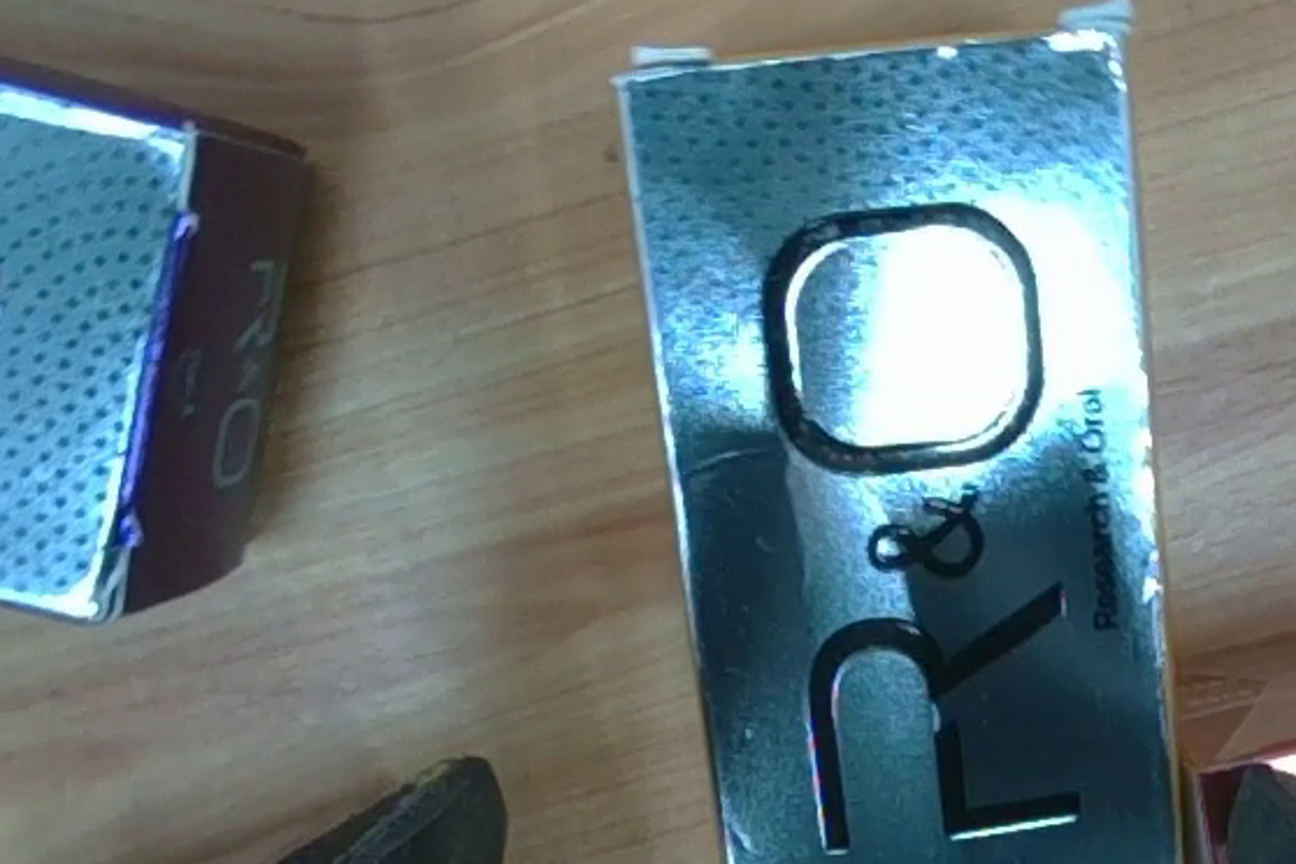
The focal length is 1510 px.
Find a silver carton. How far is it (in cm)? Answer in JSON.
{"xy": [886, 198], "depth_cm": 13.6}
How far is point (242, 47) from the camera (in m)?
0.168
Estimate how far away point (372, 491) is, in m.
0.179
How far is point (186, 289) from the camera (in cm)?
14.0
